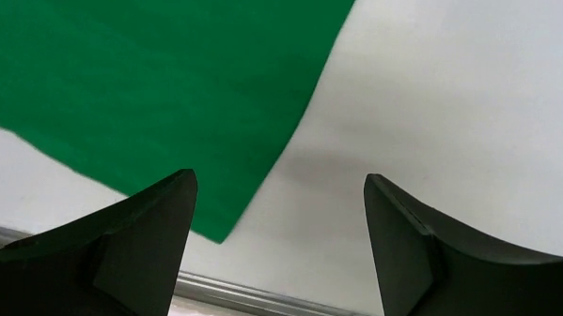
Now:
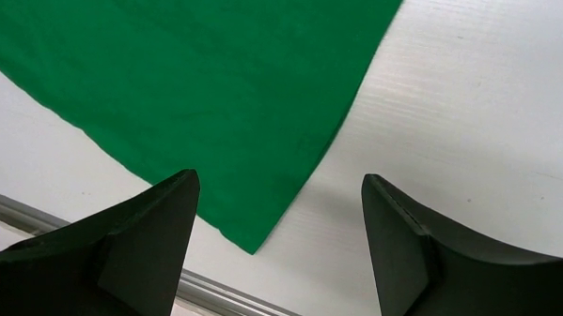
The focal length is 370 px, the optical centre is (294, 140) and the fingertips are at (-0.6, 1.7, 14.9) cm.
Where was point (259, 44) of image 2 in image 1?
[213, 35]
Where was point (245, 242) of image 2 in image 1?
[212, 233]
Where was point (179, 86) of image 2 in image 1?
[126, 82]
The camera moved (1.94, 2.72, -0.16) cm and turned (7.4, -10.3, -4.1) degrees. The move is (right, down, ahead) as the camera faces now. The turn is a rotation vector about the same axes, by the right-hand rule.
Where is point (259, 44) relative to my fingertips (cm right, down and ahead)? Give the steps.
Match in image 1: (213, 35)
Lens distortion: small
Without the rotation = (213, 35) rotated by (-7.4, 10.3, 4.1) degrees = (288, 84)
Disparity in y = 84 − 44 = 40 px
Pixels from centre = 84 − 140 = -56 px
Depth = (focal length × move down − pixels from centre × move ahead) / disparity = (370 × 2.72 − (-56) × (-0.16)) / 40 = (1006.4 − 8.96) / 40 = 997.44 / 40 = 24.9 cm
Right of the camera = (x − centre x) × depth / focal length = (259 − 294) × 24.9 / 370 = -2.4 cm
Down from the camera = (y − centre y) × depth / focal length = (44 − 140) × 24.9 / 370 = -6.5 cm
Offset = (right, down, depth) − fingertips = (-2.4, -6.5, 24.9) − (-0.6, 1.7, 14.9) = (-1.8, -8.2, 10.0) cm
Would the fingertips close on that exact spot? no
